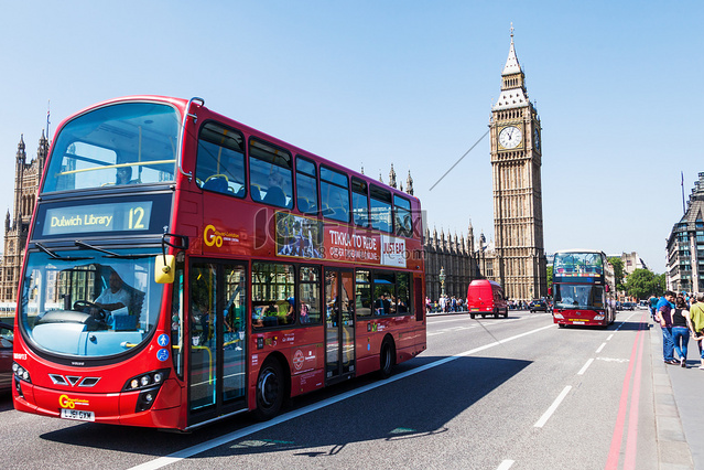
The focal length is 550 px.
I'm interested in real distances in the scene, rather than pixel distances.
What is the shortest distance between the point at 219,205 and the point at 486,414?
17.5 ft

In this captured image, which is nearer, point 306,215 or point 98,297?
point 98,297

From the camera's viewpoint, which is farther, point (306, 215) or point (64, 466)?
point (306, 215)

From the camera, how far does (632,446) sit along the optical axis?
728 cm

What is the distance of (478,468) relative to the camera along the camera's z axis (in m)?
6.20

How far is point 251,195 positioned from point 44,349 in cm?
337

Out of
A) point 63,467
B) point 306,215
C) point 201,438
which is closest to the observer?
point 63,467

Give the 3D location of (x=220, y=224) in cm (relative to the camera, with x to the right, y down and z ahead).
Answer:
(-178, -14, 746)

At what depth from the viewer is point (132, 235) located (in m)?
6.63

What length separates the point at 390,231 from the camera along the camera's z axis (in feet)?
41.9

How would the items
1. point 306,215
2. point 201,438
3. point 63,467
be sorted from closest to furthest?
point 63,467 → point 201,438 → point 306,215

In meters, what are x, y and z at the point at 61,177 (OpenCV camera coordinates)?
(-3.93, -0.78, 7.35)

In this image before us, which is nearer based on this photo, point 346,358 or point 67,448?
point 67,448

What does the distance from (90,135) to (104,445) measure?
13.4ft

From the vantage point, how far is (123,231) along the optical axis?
669 centimetres

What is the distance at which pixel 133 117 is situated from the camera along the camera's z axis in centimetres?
724

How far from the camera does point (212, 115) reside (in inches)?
295

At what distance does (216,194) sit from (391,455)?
4.02 m

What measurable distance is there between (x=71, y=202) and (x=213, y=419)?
3.36 meters

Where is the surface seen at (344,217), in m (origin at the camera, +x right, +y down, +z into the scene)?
(-0.16, -0.34, 10.86)

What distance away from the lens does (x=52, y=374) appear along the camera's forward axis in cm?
646

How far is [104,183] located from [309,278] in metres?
3.74

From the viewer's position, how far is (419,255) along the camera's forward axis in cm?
1461
